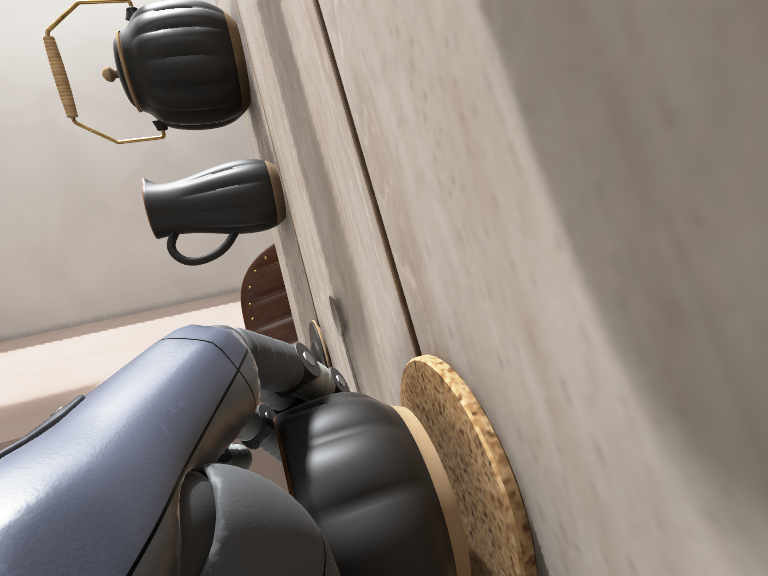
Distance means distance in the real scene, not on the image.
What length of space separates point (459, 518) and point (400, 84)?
145 mm

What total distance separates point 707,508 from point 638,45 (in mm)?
77

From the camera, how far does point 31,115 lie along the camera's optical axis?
211.8cm

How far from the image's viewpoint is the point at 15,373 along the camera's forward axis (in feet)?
5.291

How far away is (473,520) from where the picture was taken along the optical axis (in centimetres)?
16.9

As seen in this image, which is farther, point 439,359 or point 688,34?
point 439,359

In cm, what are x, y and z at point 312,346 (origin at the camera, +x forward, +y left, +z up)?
(48.2, 7.3, -6.0)

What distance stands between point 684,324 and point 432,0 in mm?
106

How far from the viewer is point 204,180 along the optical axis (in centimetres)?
50.2

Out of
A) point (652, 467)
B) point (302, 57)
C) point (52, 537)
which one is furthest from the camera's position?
point (302, 57)

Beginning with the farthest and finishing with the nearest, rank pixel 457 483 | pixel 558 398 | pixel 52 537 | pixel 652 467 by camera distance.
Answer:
pixel 457 483 > pixel 558 398 > pixel 652 467 > pixel 52 537

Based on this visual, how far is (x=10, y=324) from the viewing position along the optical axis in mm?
2156

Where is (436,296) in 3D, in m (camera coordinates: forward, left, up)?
(0.172, -0.019, -0.003)

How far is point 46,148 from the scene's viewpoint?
84.45 inches

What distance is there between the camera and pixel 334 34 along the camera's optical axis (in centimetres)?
22.0

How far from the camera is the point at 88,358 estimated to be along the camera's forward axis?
5.426 feet

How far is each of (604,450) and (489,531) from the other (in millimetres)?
73

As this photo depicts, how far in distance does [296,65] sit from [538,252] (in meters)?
0.267

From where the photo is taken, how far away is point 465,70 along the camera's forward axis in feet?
0.397

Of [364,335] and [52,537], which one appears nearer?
[52,537]

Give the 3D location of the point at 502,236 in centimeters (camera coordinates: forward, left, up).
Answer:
(12.1, -3.1, 1.3)

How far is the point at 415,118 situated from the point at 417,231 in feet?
0.132

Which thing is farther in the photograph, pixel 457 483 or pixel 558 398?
pixel 457 483
